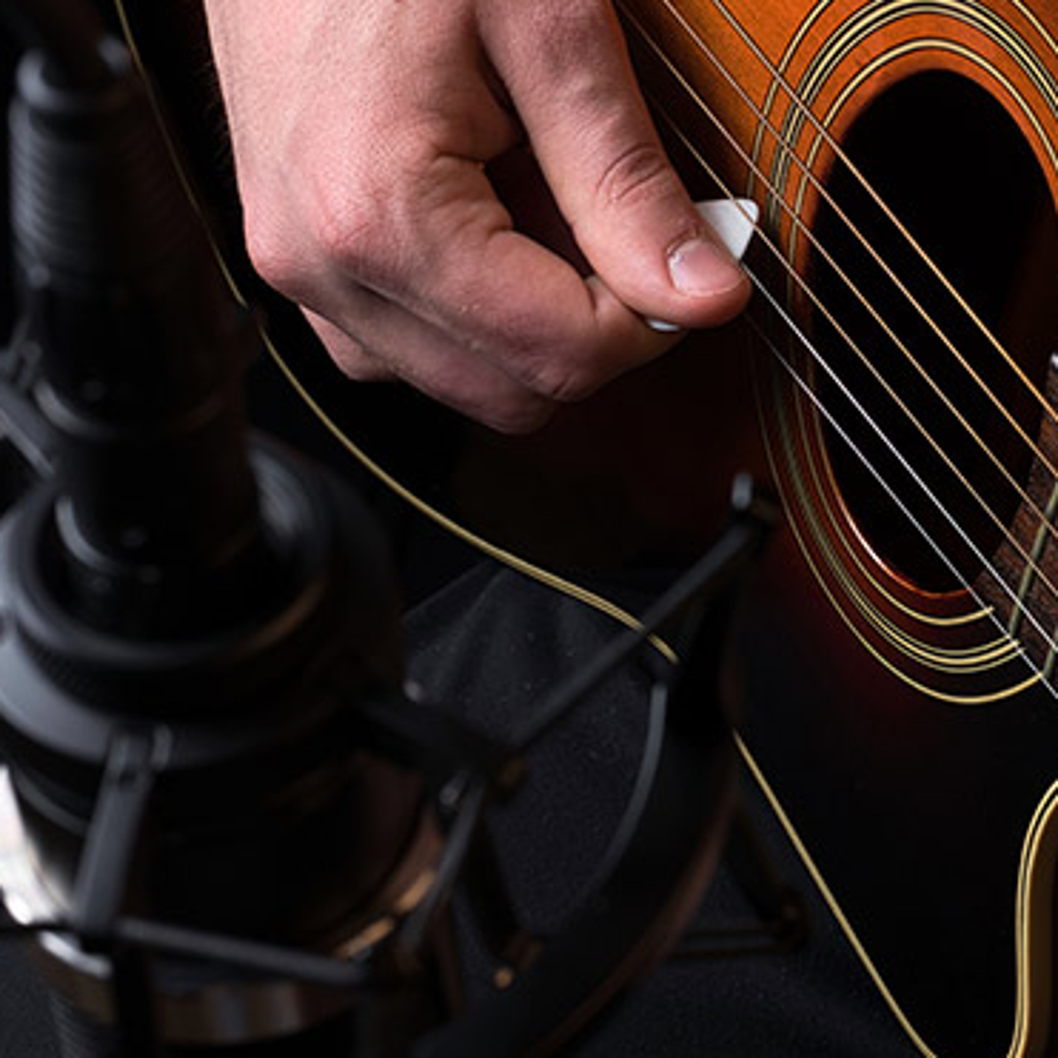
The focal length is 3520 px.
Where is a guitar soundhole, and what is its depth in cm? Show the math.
Location: (933, 323)
Endpoints: (928, 591), (939, 72)
Size in pixels = sqrt((939 - 928)**2 + (591 - 72)**2) = 519 px
Real size ~ 10.4 cm
Depth = focal length * real size / size in pixels = 3520 * 10.4 / 519 = 70.5 cm
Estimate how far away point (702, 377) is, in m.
0.774
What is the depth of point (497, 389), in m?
0.755
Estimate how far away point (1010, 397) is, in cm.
69.4
